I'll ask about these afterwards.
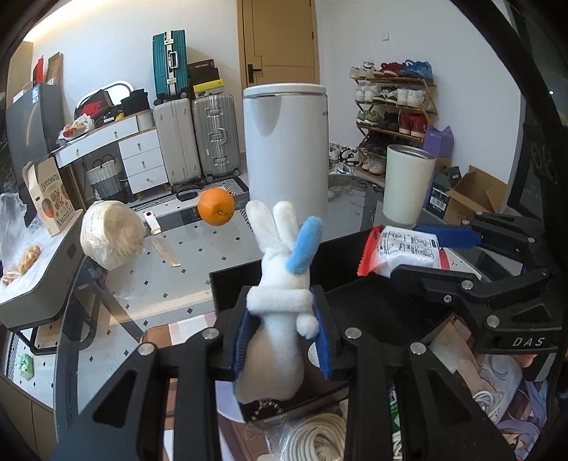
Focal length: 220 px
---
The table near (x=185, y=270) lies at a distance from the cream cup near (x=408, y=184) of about 35.5 cm.
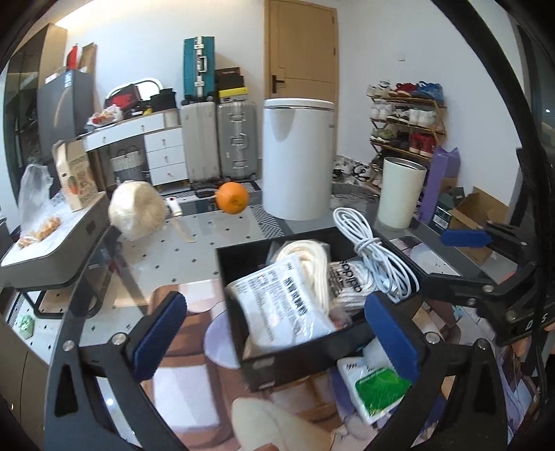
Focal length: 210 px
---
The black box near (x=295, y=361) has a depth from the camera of 12.5 cm.
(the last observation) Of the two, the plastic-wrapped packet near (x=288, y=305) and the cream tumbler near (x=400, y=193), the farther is the cream tumbler.
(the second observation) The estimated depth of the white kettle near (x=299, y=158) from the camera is 35.1 cm.
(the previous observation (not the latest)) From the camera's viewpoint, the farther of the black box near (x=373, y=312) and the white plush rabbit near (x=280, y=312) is the black box.
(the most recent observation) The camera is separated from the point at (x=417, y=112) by 108.5 cm.
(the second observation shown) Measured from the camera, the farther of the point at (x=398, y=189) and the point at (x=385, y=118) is the point at (x=385, y=118).
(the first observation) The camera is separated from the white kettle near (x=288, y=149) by 29.5 cm.
